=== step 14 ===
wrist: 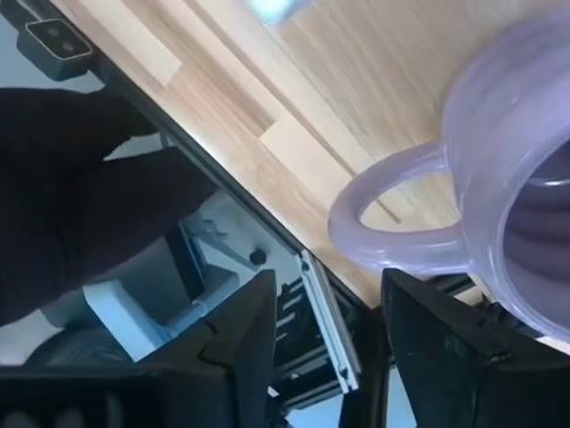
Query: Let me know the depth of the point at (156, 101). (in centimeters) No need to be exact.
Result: 39
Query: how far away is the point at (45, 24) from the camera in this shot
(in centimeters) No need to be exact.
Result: 35
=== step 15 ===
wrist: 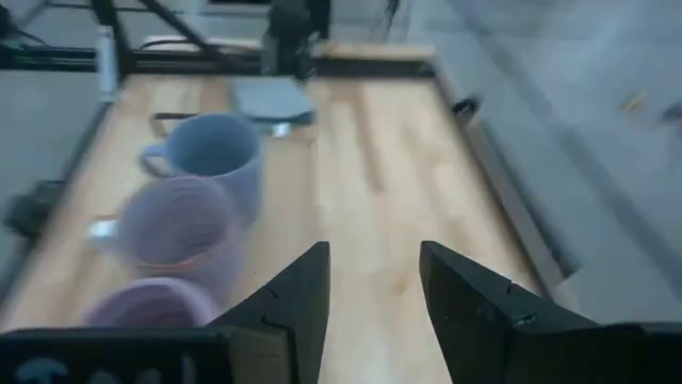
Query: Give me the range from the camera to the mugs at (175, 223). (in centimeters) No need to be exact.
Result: 29
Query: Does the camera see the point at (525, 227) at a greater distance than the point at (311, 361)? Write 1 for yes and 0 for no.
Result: 1
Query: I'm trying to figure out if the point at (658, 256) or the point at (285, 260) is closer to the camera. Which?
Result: point at (285, 260)
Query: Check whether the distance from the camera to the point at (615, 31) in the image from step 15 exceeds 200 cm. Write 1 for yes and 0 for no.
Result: 1
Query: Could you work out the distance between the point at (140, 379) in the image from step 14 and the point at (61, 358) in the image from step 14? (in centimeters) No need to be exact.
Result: 120
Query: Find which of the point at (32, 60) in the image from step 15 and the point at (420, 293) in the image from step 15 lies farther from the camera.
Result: point at (32, 60) in the image from step 15
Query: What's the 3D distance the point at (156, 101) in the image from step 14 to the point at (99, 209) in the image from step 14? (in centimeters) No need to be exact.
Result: 41
